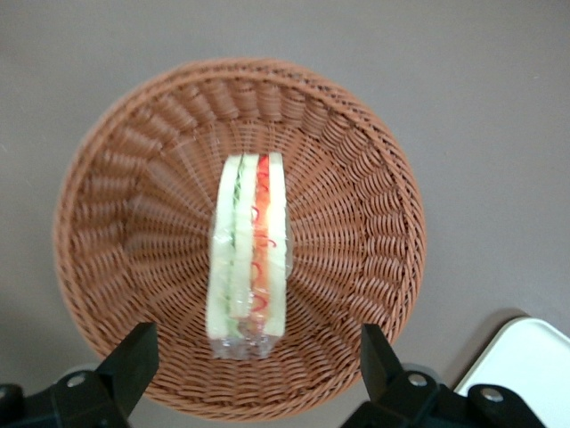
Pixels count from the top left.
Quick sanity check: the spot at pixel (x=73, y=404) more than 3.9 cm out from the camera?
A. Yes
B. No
A
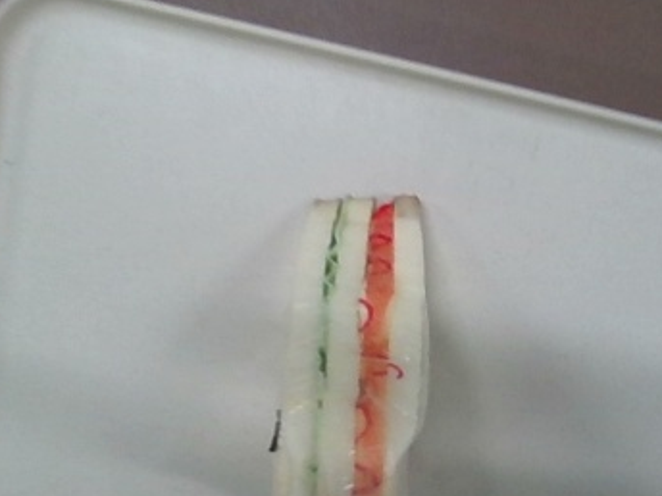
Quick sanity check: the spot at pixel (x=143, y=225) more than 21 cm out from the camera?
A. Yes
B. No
A
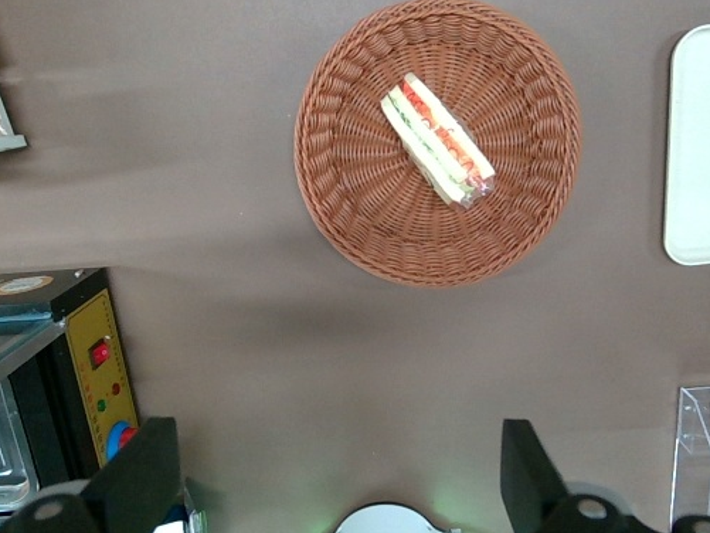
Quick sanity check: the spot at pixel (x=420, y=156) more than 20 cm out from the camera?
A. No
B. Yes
B
